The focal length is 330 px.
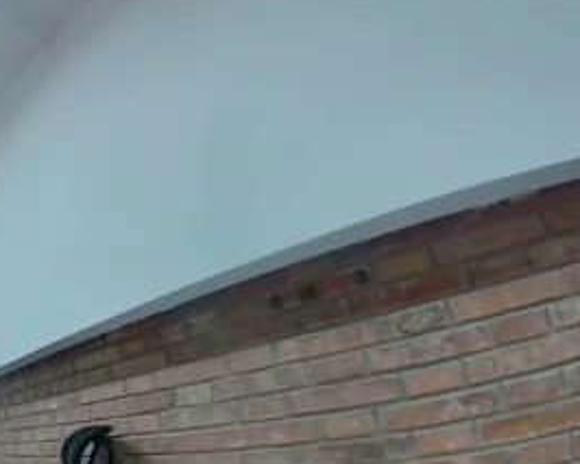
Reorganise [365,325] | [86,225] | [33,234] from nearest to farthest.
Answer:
[365,325] < [86,225] < [33,234]

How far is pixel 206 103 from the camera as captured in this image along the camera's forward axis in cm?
79.4

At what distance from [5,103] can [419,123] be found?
1917mm

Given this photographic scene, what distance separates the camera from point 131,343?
0.792 meters

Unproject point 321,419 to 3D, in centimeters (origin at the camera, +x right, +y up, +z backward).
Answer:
(7.6, -35.4, -58.4)

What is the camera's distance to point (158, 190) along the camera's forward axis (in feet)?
2.463

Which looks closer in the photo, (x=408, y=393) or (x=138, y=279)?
(x=408, y=393)

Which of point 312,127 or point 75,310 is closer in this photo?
point 312,127

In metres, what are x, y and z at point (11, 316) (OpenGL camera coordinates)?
(-0.904, -0.219, -0.835)

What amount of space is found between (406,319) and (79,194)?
0.895m

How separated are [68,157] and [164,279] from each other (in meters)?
0.635

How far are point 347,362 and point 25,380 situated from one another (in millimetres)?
1171

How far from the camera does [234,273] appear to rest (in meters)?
0.643

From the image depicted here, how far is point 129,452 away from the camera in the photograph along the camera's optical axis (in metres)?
0.670

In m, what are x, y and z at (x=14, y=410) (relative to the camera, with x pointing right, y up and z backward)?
(-1.074, -0.633, -0.880)

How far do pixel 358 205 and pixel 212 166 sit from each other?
317 mm

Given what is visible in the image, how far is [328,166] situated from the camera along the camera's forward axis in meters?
0.629

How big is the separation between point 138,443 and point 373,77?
39.13 inches

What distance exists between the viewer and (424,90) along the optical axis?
2.064ft

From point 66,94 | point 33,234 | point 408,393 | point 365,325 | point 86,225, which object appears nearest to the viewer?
point 408,393

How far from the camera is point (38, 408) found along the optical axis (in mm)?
835

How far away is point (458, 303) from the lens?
60.0cm

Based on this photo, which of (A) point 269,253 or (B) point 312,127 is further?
(B) point 312,127
